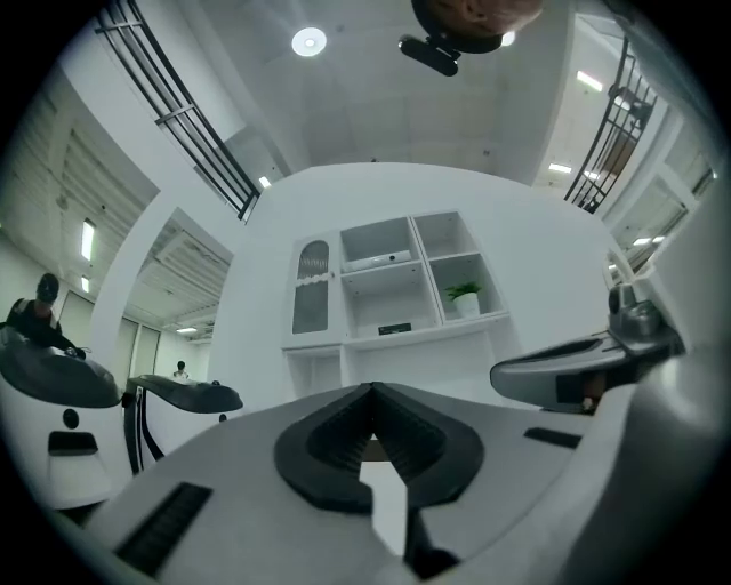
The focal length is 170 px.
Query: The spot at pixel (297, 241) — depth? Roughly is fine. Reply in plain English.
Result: In camera coordinates, the spot at pixel (297, 241) has a depth of 97cm.
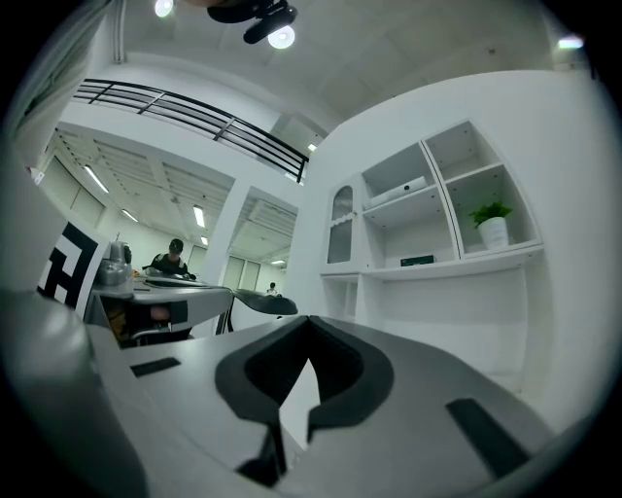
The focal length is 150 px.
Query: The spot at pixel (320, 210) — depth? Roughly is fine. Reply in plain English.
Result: In camera coordinates, the spot at pixel (320, 210) has a depth of 163cm.
